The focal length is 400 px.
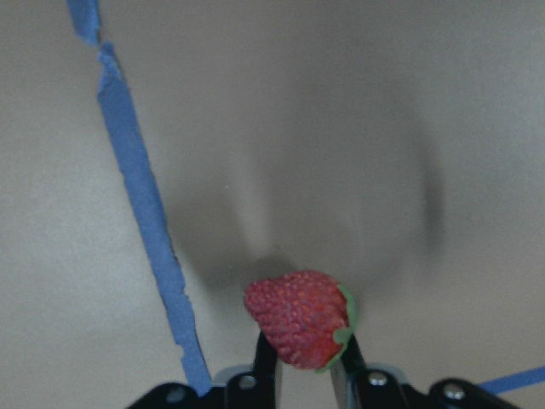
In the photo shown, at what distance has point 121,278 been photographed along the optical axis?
0.446 ft

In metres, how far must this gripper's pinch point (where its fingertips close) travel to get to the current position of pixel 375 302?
0.035

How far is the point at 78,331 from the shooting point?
0.461ft

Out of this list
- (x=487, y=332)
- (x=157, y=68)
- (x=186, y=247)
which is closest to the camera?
(x=157, y=68)

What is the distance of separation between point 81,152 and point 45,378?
8.8 cm

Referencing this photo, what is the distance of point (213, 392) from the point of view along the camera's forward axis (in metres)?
0.117

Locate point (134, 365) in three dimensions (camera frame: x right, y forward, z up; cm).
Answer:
(-5.2, 14.8, -6.0)

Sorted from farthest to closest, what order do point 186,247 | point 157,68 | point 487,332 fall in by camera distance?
point 487,332 > point 186,247 > point 157,68

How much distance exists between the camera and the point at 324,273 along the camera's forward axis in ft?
0.482

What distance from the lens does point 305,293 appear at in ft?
0.431

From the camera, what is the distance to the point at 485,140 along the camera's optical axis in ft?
0.455

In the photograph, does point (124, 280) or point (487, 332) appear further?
point (487, 332)

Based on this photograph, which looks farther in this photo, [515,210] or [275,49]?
[515,210]

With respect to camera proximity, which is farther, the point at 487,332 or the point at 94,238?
the point at 487,332

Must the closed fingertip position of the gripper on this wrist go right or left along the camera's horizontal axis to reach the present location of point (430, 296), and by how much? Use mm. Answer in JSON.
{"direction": "right", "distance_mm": 51}

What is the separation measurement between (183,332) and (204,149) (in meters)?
0.069

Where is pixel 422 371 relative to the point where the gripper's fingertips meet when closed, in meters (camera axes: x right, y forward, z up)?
(0.053, 0.011, -0.014)

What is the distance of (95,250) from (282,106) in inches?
3.04

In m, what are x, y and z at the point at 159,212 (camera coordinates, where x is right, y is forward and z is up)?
(-0.038, 0.130, -0.002)

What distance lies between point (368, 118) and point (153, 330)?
107 millimetres

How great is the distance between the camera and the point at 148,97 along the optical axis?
0.118 m

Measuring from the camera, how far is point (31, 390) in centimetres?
14.6

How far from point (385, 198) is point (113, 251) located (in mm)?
95

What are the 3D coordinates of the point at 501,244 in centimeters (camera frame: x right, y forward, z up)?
(8.9, 15.5, -1.5)

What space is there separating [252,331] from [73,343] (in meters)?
0.065

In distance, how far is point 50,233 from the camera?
0.127 metres
